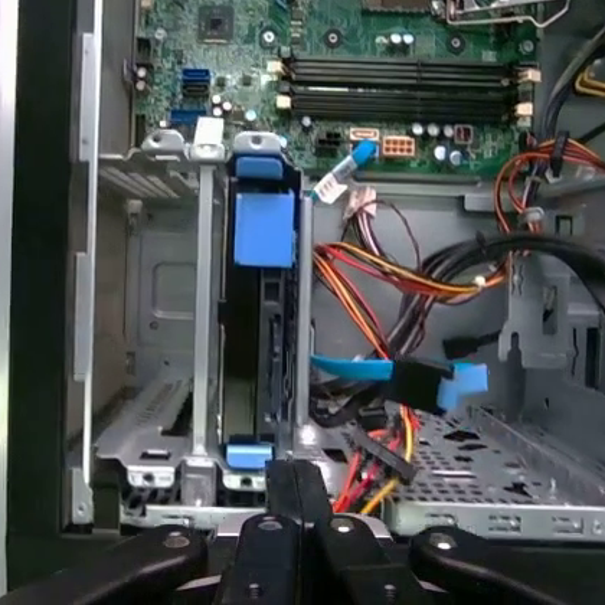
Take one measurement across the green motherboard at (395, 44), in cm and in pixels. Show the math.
Physical span: about 24.2 cm
Edge pixels: (137, 44), (536, 44)
Span in the image = 536 - 137 = 399 px
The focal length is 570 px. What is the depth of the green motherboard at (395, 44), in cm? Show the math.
Depth = focal length * physical span / span in the image = 570 * 24.2 / 399 = 34.6 cm
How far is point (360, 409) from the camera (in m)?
0.29
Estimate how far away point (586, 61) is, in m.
0.33
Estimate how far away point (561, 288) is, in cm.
30.5
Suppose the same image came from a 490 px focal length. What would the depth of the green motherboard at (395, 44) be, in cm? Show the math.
Depth = focal length * physical span / span in the image = 490 * 24.2 / 399 = 29.7 cm
